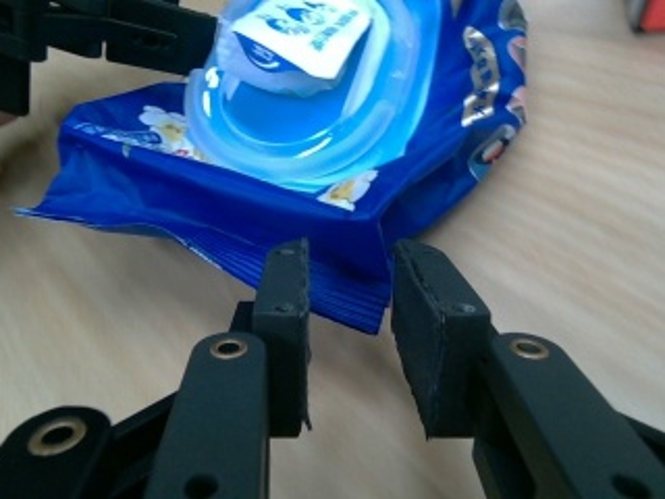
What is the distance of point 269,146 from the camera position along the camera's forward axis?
6.16 inches

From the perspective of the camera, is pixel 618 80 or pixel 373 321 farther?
pixel 618 80

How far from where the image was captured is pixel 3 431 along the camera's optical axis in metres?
0.141

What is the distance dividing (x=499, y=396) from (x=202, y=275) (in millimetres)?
116

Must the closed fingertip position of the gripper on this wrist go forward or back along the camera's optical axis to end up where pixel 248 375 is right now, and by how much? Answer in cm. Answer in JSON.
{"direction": "back", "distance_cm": 5.0}

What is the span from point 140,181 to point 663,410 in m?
0.165

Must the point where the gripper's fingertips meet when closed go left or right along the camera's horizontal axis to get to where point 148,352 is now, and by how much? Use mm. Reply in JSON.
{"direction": "left", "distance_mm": 64}

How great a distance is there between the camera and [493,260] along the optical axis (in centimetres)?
13.7

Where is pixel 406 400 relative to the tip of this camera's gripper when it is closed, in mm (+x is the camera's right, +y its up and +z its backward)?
(15, -33, -7)

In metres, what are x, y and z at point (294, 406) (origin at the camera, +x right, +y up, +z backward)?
(-0.007, -0.027, -0.077)

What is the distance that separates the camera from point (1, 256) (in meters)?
0.188

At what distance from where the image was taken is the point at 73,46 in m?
0.156

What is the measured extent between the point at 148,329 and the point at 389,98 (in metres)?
0.116

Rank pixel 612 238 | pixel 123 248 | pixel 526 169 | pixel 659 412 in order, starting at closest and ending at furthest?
1. pixel 659 412
2. pixel 612 238
3. pixel 526 169
4. pixel 123 248

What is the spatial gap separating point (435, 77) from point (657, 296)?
10.0 centimetres

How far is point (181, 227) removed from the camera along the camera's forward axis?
150 mm

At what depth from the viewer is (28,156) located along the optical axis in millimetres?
229

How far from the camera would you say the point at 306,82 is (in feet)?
0.521

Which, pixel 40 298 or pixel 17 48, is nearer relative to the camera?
pixel 17 48

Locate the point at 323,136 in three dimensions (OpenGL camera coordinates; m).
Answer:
(-0.003, 0.039, -0.156)

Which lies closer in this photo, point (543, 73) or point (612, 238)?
point (612, 238)

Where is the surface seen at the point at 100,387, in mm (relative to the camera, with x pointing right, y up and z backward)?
(-74, -44, -141)

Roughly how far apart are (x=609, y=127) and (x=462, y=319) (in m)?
0.123

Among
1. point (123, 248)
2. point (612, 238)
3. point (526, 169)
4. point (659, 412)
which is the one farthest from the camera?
point (123, 248)

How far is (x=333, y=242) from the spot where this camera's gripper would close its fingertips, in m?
0.011

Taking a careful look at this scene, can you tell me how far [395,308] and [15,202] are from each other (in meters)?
0.203

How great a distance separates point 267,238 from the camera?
0.138 meters
